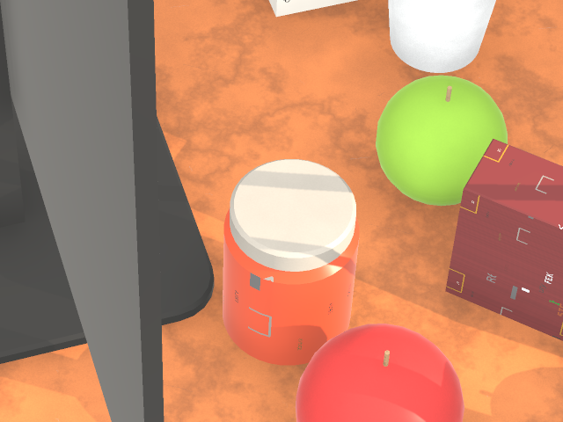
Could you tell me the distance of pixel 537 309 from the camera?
1014 mm

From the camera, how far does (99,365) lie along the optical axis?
858mm

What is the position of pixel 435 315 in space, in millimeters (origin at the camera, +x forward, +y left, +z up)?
(1032, -83, -56)

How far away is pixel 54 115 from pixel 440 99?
0.958 ft

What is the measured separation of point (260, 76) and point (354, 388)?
0.282 metres

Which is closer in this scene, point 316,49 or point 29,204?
point 29,204

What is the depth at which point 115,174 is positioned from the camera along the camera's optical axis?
67.1 cm

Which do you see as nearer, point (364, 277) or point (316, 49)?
point (364, 277)

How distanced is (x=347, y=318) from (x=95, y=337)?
0.192m

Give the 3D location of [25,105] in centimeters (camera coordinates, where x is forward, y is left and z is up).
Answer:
(92.0, 12.3, 5.1)

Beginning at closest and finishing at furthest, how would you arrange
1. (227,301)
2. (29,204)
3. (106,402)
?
(106,402) < (227,301) < (29,204)

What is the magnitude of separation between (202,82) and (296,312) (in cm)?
21.8

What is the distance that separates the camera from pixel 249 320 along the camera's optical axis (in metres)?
0.980

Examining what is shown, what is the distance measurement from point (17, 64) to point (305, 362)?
222mm

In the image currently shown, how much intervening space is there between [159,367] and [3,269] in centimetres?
32.5

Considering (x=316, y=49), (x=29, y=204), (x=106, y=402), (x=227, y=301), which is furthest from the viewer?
(x=316, y=49)

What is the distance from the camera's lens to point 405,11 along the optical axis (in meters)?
1.107

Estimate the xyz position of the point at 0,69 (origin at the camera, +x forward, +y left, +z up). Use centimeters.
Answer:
(95.0, 14.0, 7.0)

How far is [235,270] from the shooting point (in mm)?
959

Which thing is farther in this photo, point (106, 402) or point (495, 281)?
point (495, 281)

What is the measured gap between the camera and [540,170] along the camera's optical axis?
0.980 metres

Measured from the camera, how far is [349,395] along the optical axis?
35.91 inches

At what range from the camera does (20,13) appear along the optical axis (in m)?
0.852
